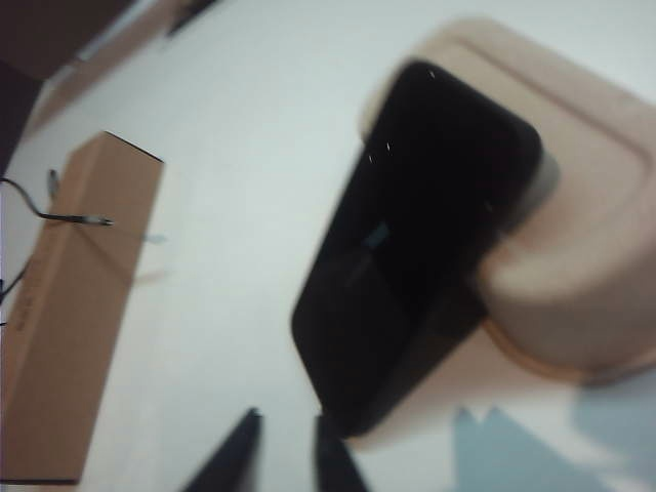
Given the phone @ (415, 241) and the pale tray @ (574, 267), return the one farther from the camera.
The phone.
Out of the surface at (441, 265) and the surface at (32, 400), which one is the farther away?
The surface at (32, 400).
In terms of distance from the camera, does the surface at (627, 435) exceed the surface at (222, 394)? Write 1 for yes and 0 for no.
0
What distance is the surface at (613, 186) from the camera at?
Around 14.9 cm.
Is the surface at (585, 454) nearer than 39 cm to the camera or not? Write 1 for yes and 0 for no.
1
